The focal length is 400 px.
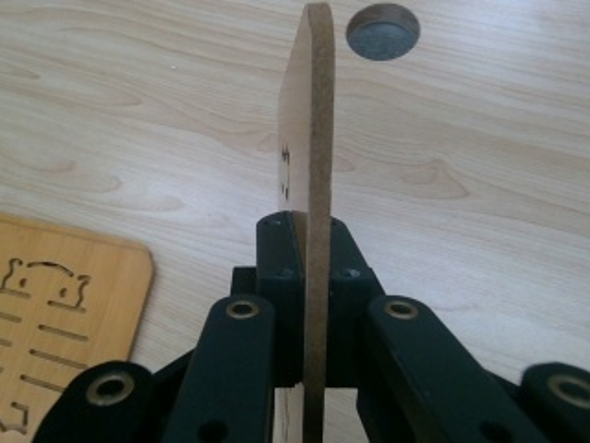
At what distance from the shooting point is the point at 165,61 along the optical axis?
295 millimetres

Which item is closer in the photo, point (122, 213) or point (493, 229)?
point (493, 229)

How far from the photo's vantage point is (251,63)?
285 mm

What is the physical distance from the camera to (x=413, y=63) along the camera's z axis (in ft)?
0.886

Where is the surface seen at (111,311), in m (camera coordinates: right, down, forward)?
(-0.110, 0.054, 0.232)

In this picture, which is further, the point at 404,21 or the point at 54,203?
the point at 404,21

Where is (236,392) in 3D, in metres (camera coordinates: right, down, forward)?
(-0.008, 0.023, 0.054)

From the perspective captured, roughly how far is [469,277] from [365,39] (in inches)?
7.03

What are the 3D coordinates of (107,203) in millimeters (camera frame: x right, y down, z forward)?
(-127, -12, 263)

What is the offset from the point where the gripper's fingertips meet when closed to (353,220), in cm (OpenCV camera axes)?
(3.4, -0.7, 12.9)

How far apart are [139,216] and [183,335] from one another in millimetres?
83

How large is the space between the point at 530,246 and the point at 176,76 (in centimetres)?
25.5

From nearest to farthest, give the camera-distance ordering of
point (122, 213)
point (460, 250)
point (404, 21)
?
point (460, 250) < point (122, 213) < point (404, 21)

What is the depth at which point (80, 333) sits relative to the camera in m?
0.229

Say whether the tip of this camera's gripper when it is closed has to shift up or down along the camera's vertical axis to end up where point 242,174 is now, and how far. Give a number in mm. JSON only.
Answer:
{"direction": "up", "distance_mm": 37}

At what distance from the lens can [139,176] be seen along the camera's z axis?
0.267 meters

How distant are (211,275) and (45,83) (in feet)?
0.707

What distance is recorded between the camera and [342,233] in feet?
0.365

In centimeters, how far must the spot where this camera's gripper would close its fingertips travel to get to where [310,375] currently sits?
4.4

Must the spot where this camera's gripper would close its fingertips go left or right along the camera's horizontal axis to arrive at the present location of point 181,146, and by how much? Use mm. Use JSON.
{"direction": "left", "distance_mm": 78}

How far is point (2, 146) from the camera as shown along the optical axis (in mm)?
289

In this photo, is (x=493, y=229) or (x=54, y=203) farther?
(x=54, y=203)

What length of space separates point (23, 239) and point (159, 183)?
0.321 ft

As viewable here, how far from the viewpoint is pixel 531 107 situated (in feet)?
0.826

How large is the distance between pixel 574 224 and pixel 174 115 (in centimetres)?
25.5

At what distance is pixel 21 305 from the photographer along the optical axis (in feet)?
0.782

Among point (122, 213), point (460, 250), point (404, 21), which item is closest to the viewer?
point (460, 250)
